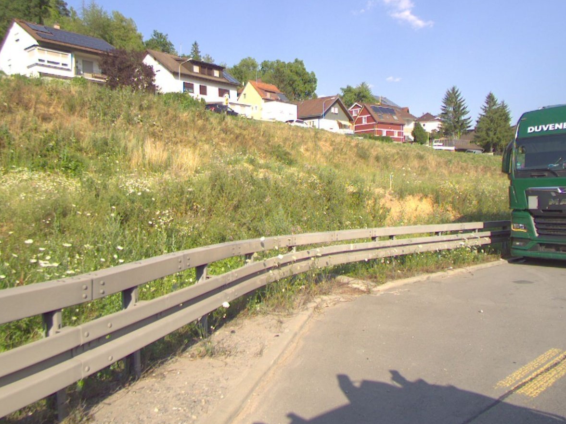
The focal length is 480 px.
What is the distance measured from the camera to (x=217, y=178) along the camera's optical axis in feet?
38.9

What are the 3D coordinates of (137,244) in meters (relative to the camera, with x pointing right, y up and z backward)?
(-2.46, -0.53, -7.87)

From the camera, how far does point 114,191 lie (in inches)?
353

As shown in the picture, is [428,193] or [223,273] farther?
[428,193]

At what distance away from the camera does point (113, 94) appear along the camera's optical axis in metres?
27.0

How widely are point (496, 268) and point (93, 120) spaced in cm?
2049

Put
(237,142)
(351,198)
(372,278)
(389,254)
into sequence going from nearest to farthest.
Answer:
(372,278) → (389,254) → (351,198) → (237,142)

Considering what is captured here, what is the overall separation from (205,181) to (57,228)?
5444 millimetres

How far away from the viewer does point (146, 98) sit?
1161 inches

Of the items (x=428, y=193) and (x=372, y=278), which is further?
(x=428, y=193)

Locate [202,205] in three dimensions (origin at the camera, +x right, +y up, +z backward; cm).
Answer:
(-193, 16, -1119)

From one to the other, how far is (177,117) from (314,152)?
50.5ft

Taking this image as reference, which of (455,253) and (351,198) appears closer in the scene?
(455,253)

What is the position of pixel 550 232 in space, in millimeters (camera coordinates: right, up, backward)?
(5947, -434, -11379)

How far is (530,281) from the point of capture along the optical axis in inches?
359

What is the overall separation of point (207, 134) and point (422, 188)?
14.7 m

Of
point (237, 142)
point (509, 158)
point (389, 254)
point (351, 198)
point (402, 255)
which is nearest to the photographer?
point (389, 254)

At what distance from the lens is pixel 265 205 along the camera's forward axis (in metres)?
11.7

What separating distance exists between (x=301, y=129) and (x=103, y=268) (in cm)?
4381

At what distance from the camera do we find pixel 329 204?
14.7 meters

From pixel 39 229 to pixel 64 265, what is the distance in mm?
1725

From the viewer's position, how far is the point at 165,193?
33.7 feet

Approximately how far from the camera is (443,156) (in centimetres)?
7266
